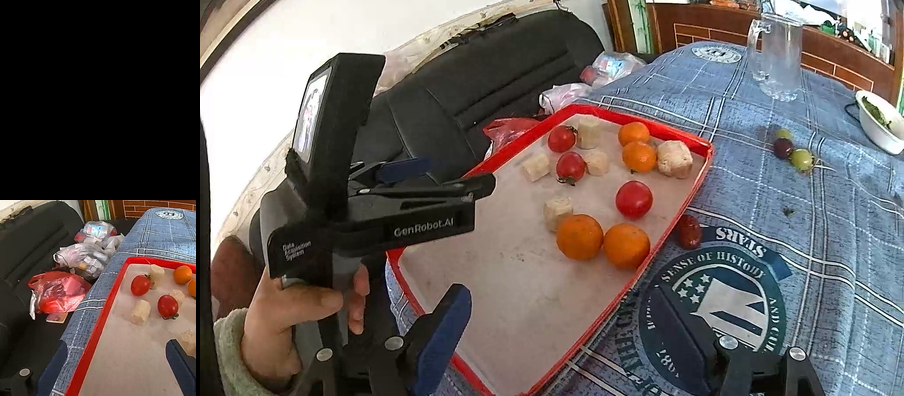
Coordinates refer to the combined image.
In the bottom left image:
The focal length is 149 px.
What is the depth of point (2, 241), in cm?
59.6
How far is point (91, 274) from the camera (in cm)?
76.6
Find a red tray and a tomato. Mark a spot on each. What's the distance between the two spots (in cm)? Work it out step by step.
Red tray: pixel (97, 329), depth ≈ 17.4 cm
Tomato: pixel (168, 306), depth ≈ 18.9 cm
Difference in the image plane ≈ 9.5 cm
Depth difference = 18.9 − 17.4 = 1.5 cm
Total distance = √(difference in the image plane² + depth difference²) = √(9.5² + 1.5²) = 9.6 cm
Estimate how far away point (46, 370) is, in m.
0.07
